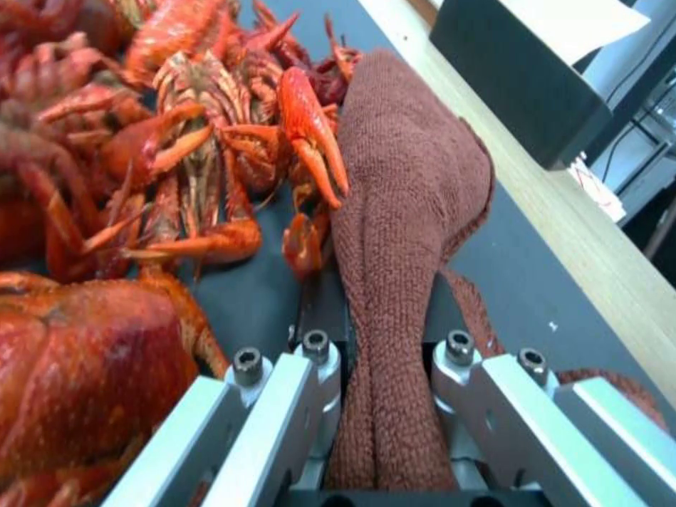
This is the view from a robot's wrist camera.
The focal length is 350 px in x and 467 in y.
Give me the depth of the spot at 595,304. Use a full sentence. In this image, the depth of the spot at 595,304 is roughly 29.0 cm.
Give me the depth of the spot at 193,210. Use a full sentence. In this image, the depth of the spot at 193,210 is roughly 13.5 cm.
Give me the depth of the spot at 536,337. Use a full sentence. In this image, the depth of the spot at 536,337 is roughly 21.1 cm.
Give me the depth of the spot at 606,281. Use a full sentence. In this image, the depth of the spot at 606,281 is roughly 33.6 cm.
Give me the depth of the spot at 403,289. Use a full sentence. In this image, the depth of the spot at 403,289 is roughly 10.0 cm.
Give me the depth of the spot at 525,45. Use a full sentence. In this image, the depth of the spot at 525,45 is roughly 43.2 cm.
